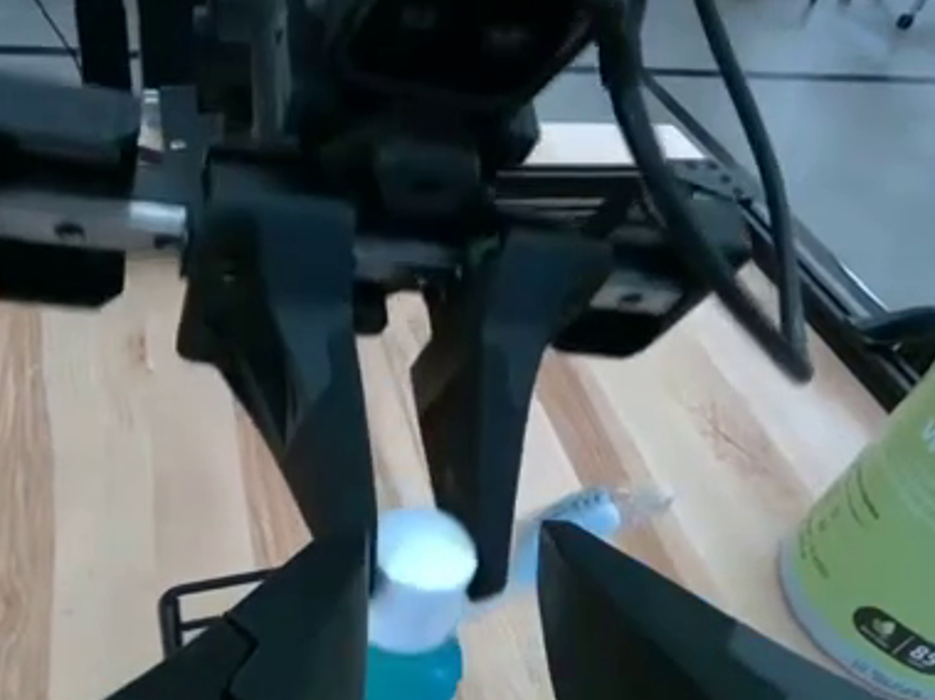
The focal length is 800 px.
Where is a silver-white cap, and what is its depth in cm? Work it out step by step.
Position in the image: (423, 538)
Opposite edges: (416, 651), (431, 509)
Apparent size = √((431 - 416)² + (651 - 509)²) = 143 px
True size ≈ 2.9 cm
Depth = focal length × true size / apparent size = 800 × 2.9 / 143 = 16.2 cm
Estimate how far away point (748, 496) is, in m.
0.44
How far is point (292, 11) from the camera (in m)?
0.18
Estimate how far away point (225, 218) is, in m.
0.15
